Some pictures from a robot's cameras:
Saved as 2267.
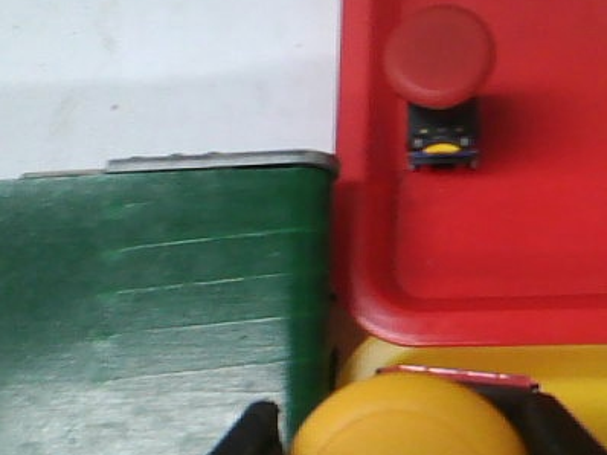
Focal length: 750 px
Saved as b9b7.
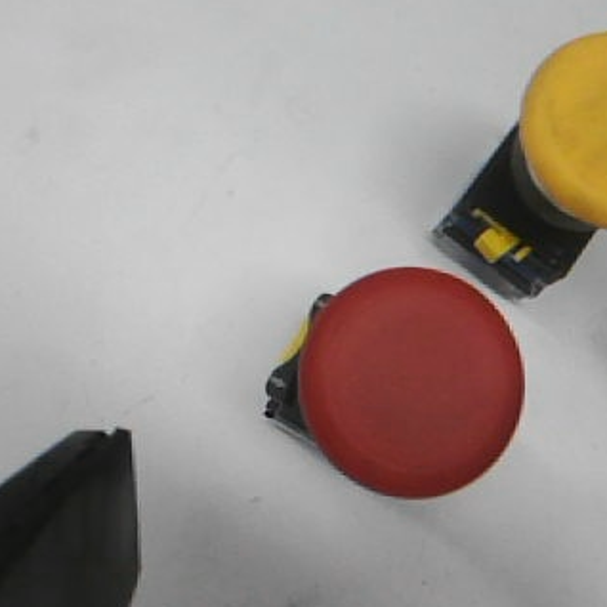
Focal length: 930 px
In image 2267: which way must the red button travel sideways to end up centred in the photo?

left

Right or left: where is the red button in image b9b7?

right

